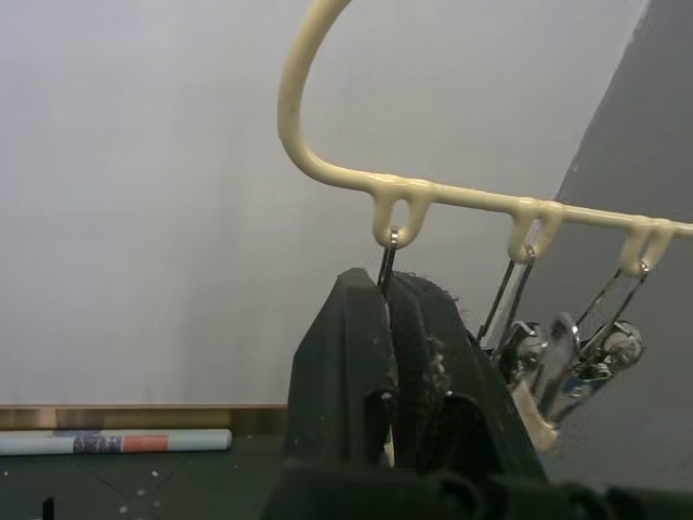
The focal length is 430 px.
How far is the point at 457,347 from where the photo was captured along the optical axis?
2.79 inches

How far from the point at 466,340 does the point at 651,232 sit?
132mm

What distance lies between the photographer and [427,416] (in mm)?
65

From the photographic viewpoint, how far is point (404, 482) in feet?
0.162

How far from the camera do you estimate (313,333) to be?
0.078 metres

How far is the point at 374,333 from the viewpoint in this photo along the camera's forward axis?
0.072 meters

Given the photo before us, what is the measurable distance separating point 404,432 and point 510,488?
0.071 ft

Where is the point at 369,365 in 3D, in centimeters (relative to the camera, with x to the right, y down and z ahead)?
(0.4, 1.7, 6.7)

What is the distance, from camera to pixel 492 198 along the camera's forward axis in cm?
12.6

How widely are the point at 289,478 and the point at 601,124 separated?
0.846 metres

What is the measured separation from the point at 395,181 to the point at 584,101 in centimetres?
76.4

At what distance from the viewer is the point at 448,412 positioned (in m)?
0.064

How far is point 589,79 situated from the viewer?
0.706 meters

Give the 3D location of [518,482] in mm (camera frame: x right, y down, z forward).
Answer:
(20, 27, 50)

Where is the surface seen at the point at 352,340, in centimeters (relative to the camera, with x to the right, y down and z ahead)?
(0.1, 1.4, 7.0)

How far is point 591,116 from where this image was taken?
738 millimetres
